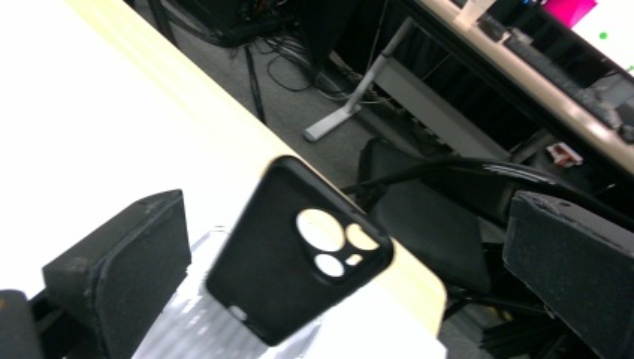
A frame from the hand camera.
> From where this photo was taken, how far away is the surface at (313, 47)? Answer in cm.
Estimated at 173.9 centimeters.
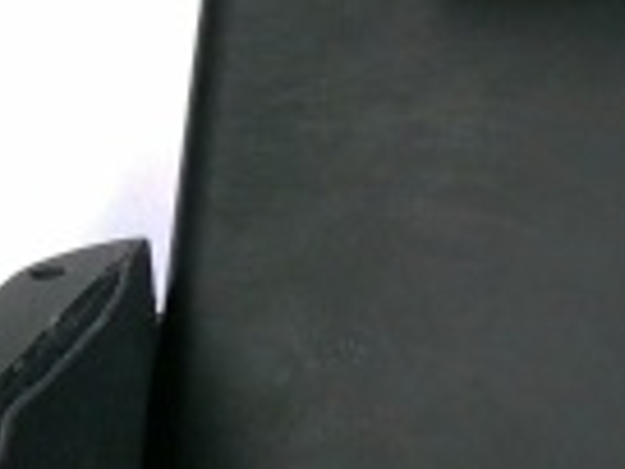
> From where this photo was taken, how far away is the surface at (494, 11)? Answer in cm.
Estimated at 9.2 centimeters.
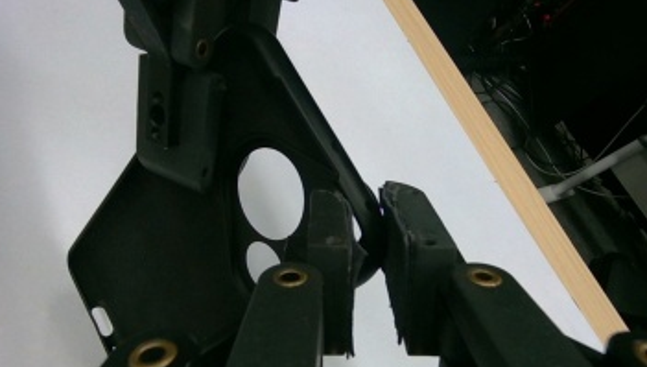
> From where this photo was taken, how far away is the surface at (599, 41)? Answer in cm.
Estimated at 147.5 centimeters.
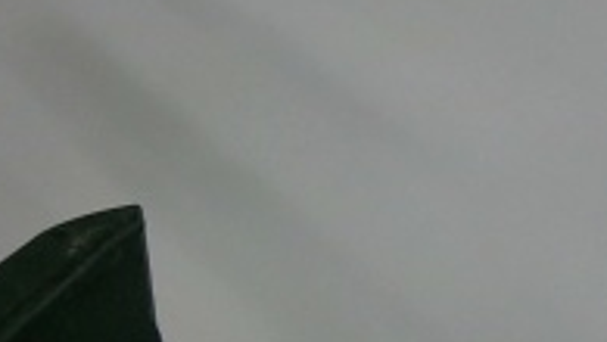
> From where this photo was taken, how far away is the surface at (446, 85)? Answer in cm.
Estimated at 33.8 centimeters.
